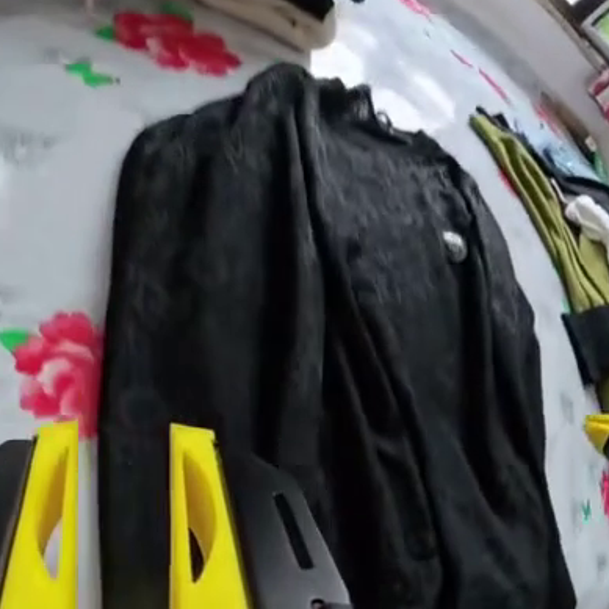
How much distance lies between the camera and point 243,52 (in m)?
0.52

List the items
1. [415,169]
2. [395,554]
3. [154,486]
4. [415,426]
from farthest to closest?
[415,169], [415,426], [395,554], [154,486]

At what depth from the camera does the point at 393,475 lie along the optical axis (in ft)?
1.04

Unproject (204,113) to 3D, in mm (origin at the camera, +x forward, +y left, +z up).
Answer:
(388, 78, 176)

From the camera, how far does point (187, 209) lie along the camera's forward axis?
316 millimetres

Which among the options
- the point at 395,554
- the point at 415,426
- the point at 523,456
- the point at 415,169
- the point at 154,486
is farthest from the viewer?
the point at 415,169

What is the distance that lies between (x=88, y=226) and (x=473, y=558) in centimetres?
38.6

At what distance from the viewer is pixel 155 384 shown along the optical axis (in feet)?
0.78

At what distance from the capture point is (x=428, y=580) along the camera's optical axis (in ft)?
0.94

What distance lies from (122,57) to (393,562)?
0.50 meters

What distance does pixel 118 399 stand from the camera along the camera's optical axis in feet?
0.72

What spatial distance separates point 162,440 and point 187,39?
461mm

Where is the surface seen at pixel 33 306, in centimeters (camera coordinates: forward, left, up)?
(22.2, 15.3, 0.6)

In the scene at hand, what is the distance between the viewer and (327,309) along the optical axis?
13.88 inches

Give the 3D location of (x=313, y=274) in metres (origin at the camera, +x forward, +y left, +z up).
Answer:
(0.346, -0.007, 0.023)

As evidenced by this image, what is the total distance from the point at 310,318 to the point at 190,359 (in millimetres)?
97

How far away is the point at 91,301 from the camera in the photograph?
246mm

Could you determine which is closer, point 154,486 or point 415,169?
point 154,486

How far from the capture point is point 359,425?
0.30 m

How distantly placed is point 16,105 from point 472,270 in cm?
47.2

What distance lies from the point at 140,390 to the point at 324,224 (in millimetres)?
220

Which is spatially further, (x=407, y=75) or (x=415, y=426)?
(x=407, y=75)

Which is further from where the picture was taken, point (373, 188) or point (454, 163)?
point (454, 163)
